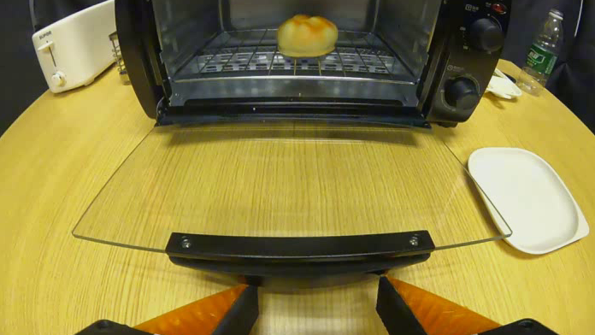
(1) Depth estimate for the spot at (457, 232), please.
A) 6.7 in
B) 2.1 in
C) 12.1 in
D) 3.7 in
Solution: A) 6.7 in
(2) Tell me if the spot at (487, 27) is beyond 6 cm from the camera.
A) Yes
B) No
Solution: A) Yes
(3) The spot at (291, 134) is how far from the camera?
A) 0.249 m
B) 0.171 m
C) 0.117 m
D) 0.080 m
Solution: A) 0.249 m
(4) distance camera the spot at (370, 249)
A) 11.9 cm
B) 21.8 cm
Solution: A) 11.9 cm
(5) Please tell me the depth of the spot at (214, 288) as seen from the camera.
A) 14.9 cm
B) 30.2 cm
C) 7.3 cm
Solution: A) 14.9 cm
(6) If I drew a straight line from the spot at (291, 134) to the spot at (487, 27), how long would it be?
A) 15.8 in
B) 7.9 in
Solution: B) 7.9 in
